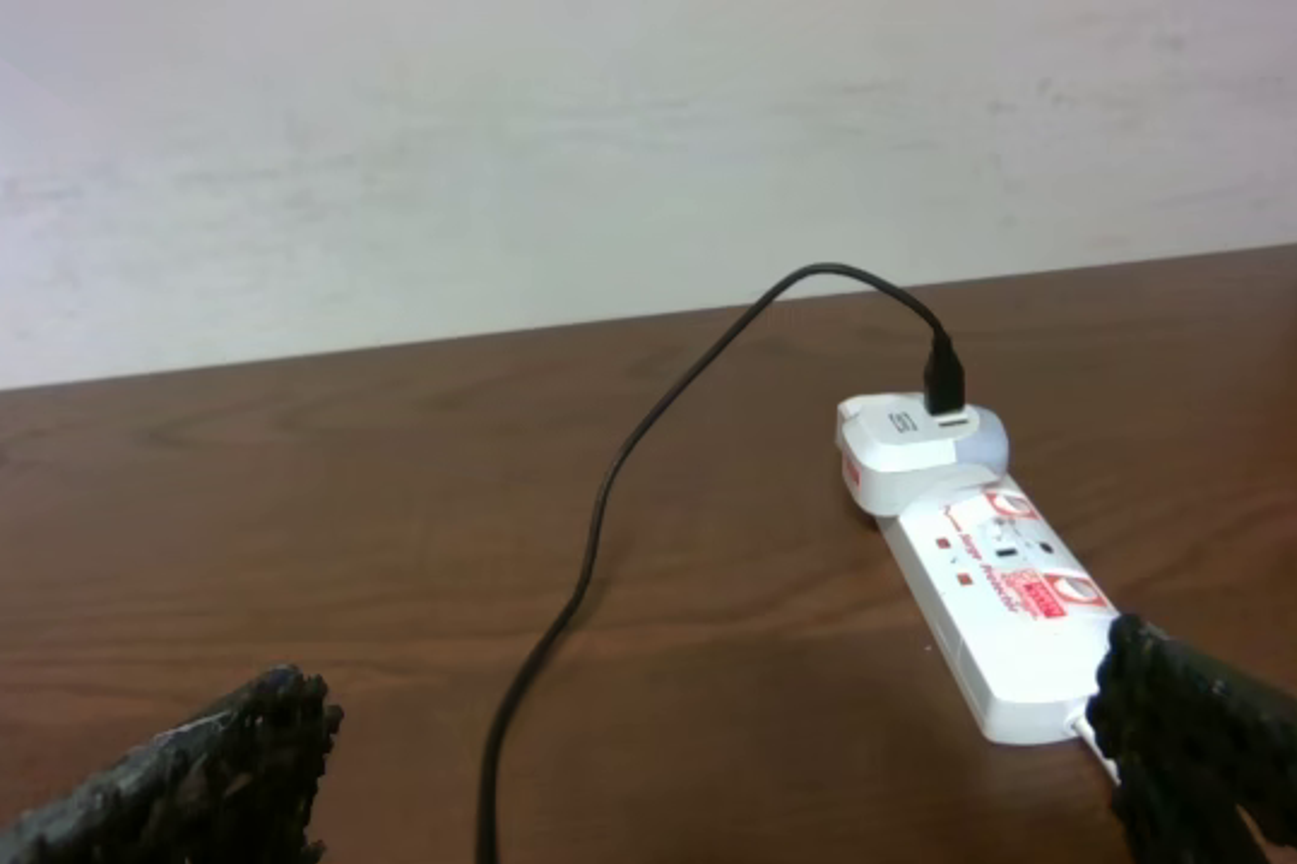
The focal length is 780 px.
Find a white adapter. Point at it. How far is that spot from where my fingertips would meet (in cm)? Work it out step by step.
Where the fingertips would meet: pixel (679, 716), depth ~ 9.5 cm
White adapter: pixel (1011, 600), depth ~ 28.8 cm
Ahead = object depth - fingertip depth = 28.8 - 9.5 = 19.3 cm
Right of the fingertips ~ 12.3 cm
Down from the fingertips ~ 2.8 cm
Total distance = sqrt(ahead**2 + right**2 + down**2) = sqrt(19.3**2 + 12.3**2 + 2.8**2) = 23.1 cm
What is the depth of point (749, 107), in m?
0.546
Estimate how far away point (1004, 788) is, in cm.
25.3
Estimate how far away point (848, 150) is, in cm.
56.6
